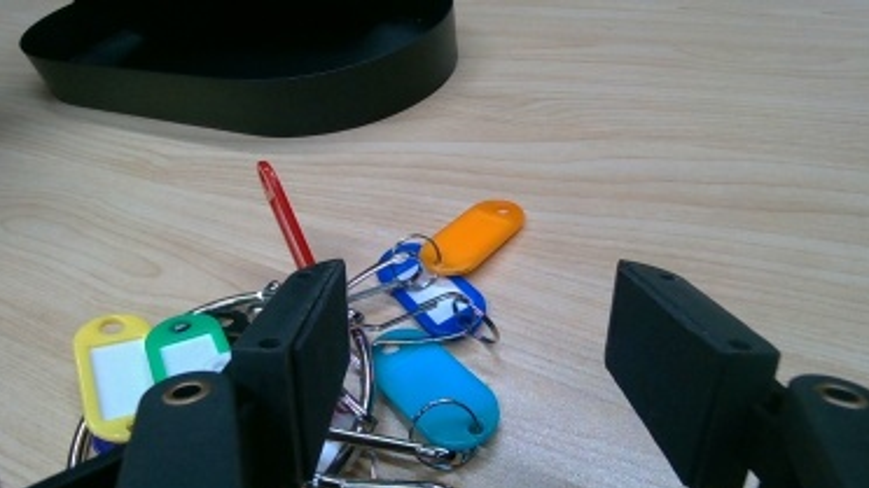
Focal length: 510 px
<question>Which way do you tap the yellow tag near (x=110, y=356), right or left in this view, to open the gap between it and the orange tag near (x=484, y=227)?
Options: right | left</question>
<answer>left</answer>
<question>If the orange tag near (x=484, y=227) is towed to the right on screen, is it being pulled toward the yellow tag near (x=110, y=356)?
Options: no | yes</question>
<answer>no</answer>
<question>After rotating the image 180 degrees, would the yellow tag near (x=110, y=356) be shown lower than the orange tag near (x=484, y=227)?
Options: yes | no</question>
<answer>no</answer>
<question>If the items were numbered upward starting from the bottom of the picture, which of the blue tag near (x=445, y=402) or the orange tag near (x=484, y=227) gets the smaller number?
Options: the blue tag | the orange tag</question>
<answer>the blue tag</answer>
